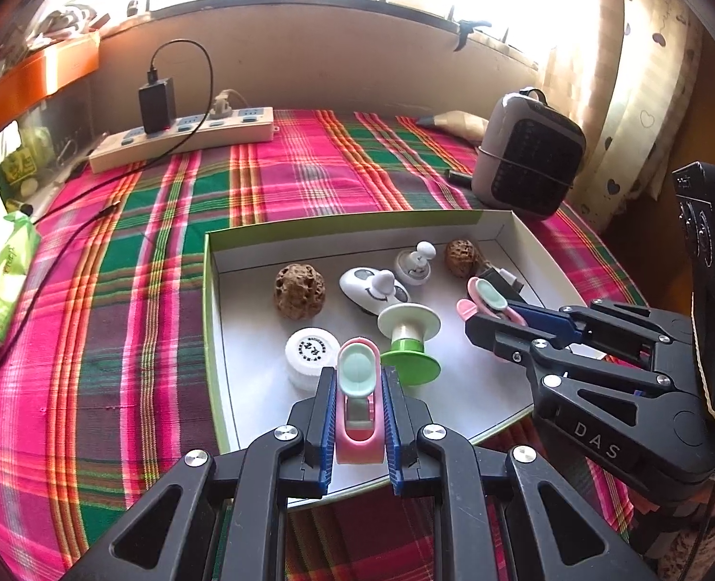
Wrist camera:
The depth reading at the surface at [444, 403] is 5.8 in.
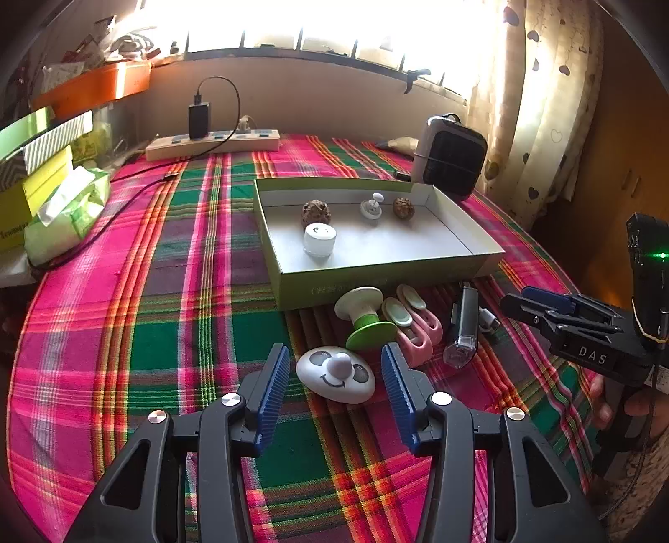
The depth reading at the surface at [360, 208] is 10.9 in.
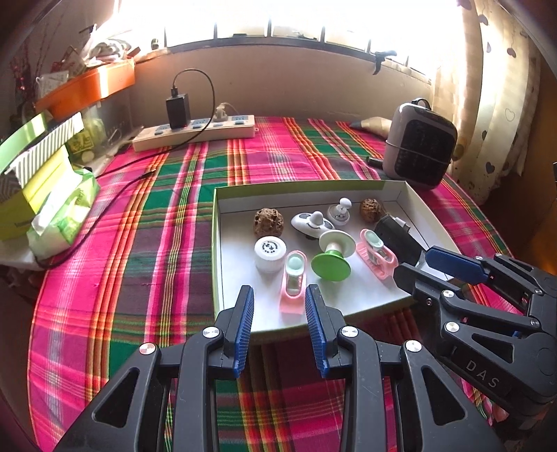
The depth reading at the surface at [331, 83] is 18.2 in.
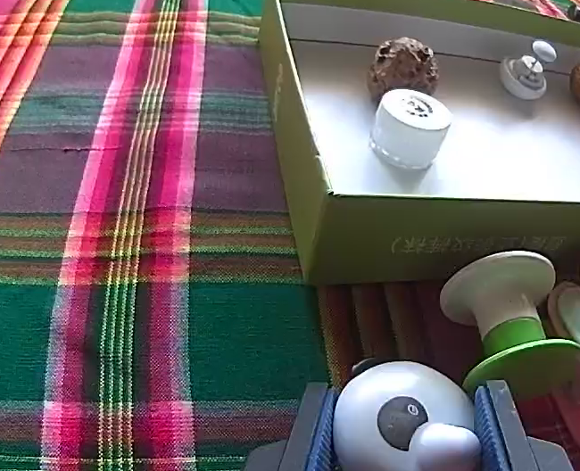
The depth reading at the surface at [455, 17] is 9.8 in.
